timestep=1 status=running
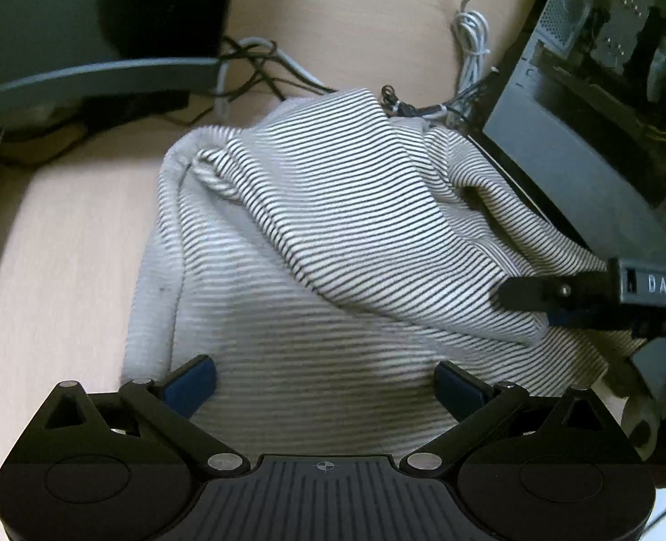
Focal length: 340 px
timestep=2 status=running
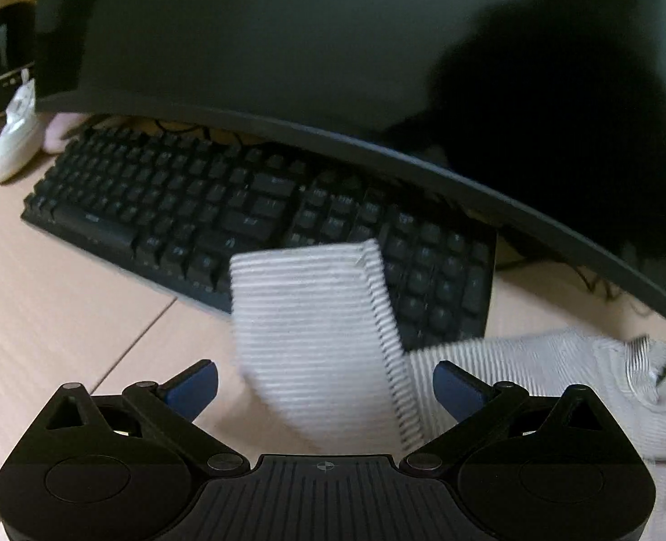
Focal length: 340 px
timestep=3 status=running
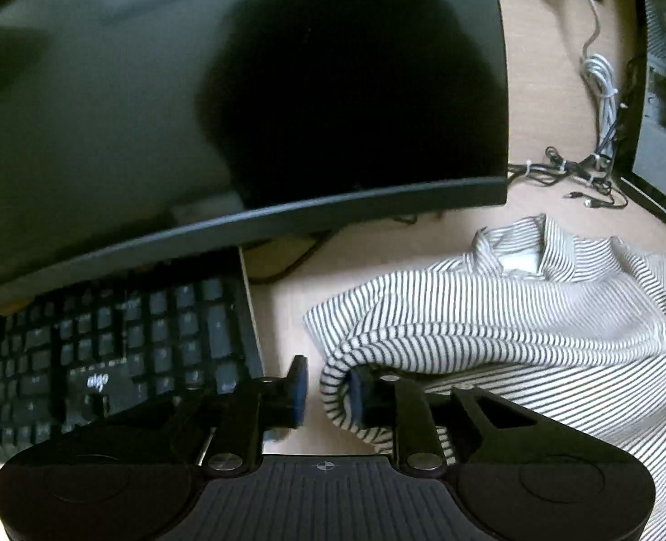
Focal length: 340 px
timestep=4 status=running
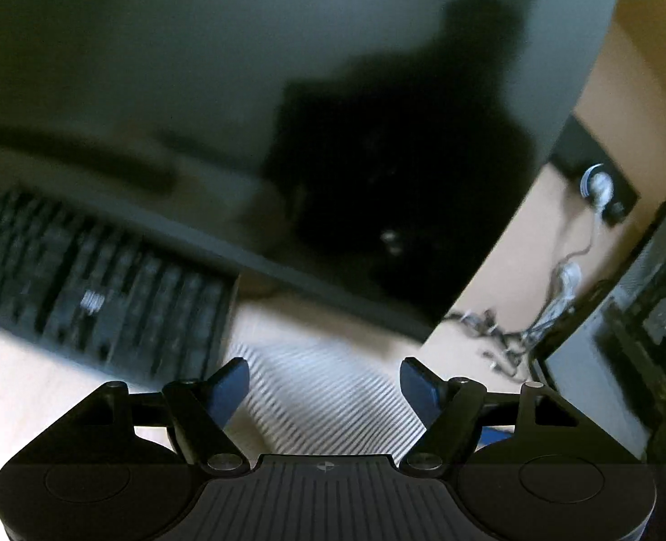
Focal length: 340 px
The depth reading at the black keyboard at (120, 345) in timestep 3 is 180 mm.
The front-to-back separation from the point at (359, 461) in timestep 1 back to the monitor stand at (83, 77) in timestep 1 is 69 mm.
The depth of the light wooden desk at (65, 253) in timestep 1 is 171 mm.
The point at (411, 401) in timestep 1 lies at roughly 145 mm from the camera.
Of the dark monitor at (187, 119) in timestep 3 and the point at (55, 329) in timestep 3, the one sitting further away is the point at (55, 329) in timestep 3.
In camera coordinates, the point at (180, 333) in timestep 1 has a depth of 150 mm.
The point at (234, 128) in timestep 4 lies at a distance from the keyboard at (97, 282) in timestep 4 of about 166 mm.
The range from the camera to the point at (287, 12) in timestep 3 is 104 mm.
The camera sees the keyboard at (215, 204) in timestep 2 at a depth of 238 mm.
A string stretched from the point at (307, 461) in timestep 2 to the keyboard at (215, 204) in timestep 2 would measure 211 mm.
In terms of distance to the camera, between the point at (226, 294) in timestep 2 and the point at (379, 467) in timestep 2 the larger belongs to the point at (226, 294) in timestep 2.
